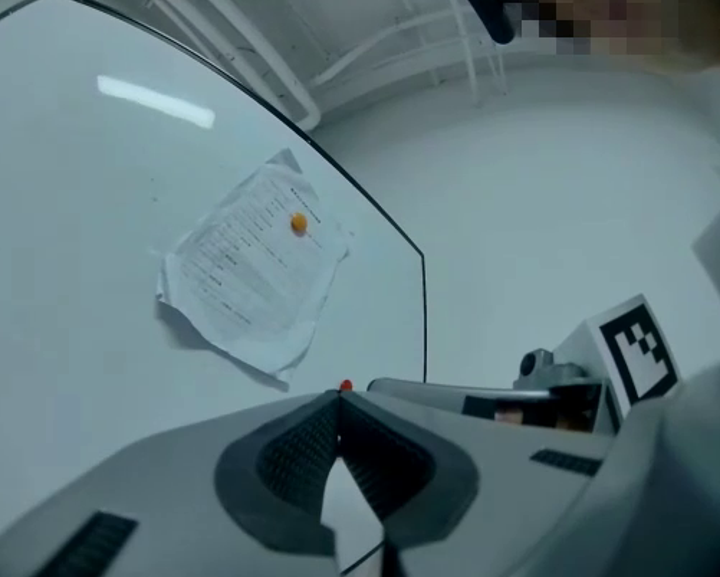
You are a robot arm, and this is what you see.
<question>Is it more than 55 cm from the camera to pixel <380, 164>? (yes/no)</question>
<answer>Yes.</answer>
